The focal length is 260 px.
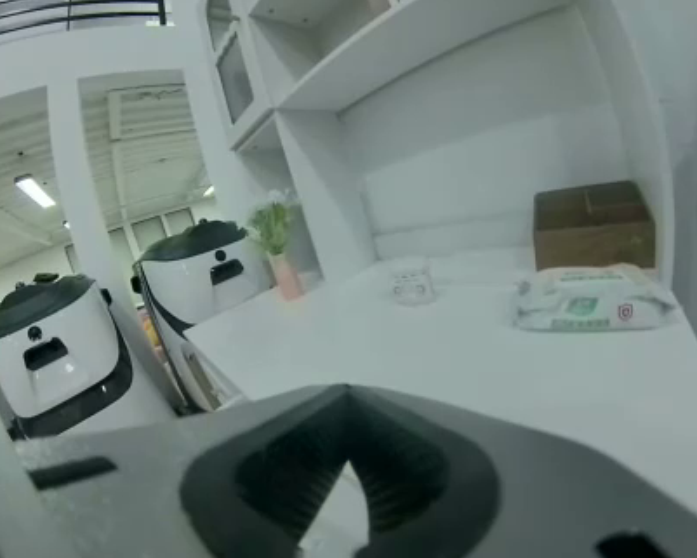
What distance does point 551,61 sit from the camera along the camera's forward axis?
0.343 m

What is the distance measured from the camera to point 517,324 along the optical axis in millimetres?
297

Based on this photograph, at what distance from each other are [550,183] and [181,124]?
3386 mm

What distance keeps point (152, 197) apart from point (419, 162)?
4.068m

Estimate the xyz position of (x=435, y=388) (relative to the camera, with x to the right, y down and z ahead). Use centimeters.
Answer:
(9.1, 11.7, 26.1)

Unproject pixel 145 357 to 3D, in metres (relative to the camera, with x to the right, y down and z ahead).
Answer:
(-1.210, 0.482, 1.331)

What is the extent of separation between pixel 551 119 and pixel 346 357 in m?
0.611

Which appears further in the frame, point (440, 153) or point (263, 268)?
point (263, 268)

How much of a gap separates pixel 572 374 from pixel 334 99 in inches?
30.51

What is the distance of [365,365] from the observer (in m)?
0.339

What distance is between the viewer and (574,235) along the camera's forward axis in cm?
31.8

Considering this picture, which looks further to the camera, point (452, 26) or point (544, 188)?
point (544, 188)

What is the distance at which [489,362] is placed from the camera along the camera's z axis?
10.47 inches

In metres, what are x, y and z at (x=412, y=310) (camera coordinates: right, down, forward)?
(0.111, 0.055, 0.447)

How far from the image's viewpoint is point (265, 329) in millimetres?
564

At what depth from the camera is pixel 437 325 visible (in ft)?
1.224

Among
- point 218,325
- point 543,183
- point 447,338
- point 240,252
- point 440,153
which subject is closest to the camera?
point 447,338

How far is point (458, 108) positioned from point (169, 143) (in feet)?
11.593

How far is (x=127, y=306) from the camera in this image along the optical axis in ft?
4.343

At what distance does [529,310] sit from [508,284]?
14.3 cm

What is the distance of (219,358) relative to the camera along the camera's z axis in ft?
1.580

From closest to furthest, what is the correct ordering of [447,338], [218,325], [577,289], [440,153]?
[577,289] < [447,338] < [440,153] < [218,325]

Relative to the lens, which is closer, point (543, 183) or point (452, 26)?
point (452, 26)
